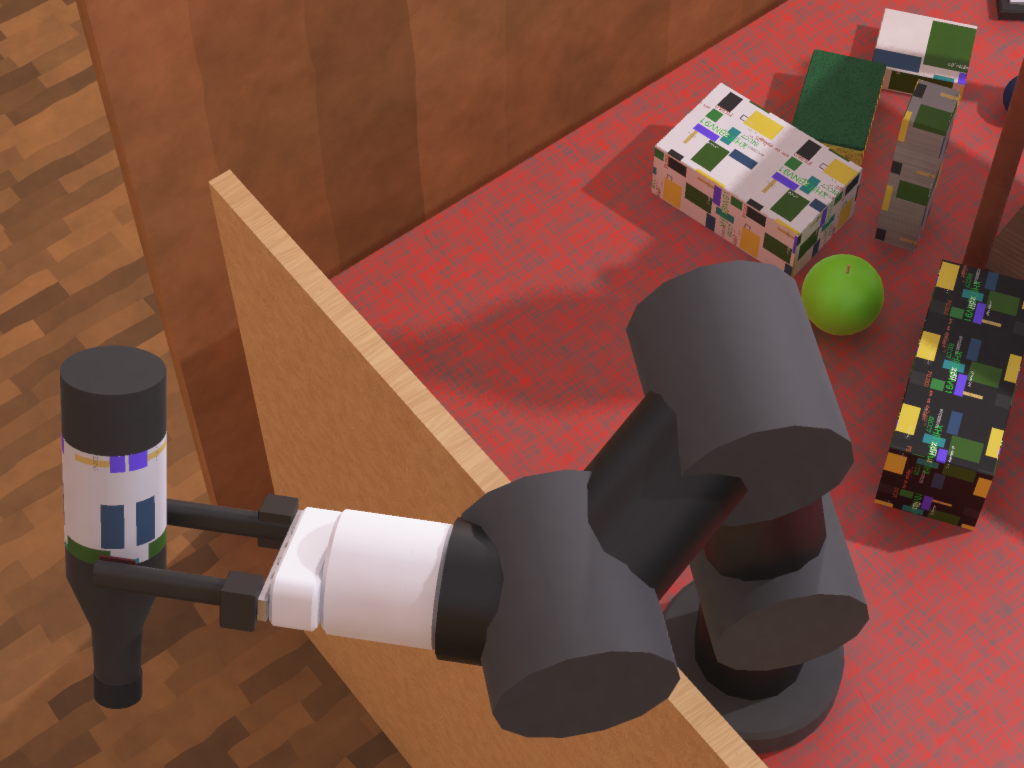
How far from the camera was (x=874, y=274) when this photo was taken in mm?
1697

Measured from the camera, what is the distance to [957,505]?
1603mm

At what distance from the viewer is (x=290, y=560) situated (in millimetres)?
1178

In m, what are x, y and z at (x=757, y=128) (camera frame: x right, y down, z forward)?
(0.215, -0.224, 1.771)

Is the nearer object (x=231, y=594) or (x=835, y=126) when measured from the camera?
(x=231, y=594)

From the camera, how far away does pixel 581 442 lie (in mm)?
1674

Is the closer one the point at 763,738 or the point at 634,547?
the point at 634,547

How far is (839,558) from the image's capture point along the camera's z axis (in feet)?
4.476

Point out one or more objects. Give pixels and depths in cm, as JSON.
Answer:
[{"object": "bottle", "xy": [114, 499], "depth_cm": 116.5}]

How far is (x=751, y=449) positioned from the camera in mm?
1155

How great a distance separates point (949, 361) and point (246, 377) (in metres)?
0.810

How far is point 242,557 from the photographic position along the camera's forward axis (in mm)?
2300

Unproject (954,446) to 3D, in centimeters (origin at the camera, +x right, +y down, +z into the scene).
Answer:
(34.3, 4.8, 156.7)

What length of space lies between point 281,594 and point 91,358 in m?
0.175

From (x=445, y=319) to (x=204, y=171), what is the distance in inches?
10.98

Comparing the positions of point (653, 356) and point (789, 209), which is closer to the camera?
point (653, 356)

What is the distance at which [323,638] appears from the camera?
85.74 inches

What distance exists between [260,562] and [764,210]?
2.754 feet
